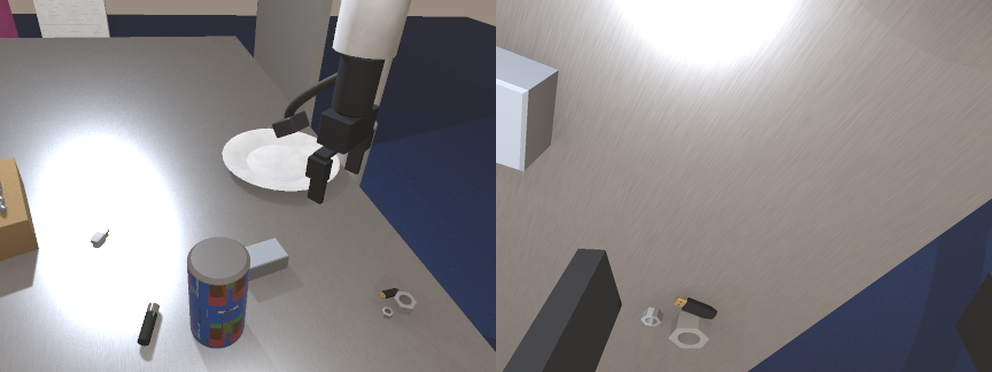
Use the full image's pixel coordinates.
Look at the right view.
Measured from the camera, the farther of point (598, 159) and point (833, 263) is point (833, 263).
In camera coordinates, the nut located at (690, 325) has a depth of 24.2 centimeters.
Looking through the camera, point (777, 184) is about 18.4 centimeters away.
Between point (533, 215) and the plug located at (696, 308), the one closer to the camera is point (533, 215).
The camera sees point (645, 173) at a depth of 18.2 centimeters.
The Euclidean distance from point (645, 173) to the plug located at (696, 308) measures 11.0 centimeters.
